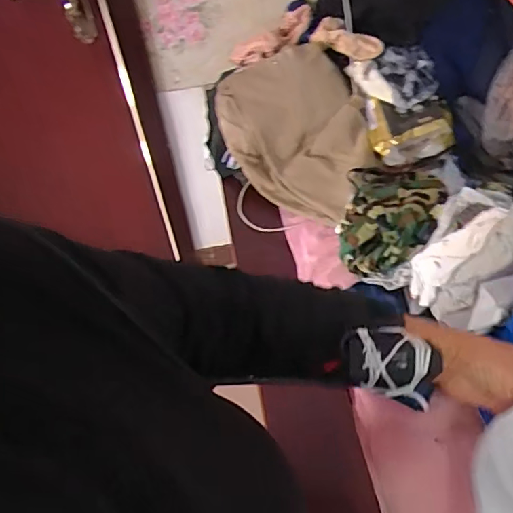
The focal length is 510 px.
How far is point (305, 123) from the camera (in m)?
0.913
